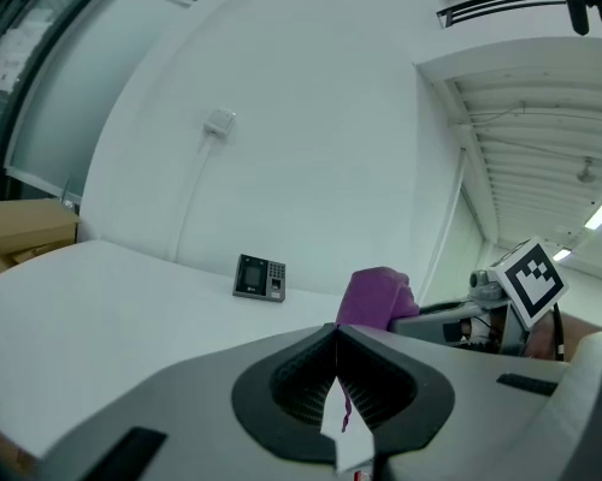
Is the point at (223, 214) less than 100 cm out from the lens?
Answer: yep
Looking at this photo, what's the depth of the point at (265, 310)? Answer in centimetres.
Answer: 50 cm
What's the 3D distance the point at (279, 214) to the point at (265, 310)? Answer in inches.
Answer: 16 in
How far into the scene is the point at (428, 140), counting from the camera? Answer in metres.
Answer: 1.13 m
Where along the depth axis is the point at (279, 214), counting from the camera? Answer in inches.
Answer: 30 in
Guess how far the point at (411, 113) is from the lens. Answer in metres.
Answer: 0.97 m
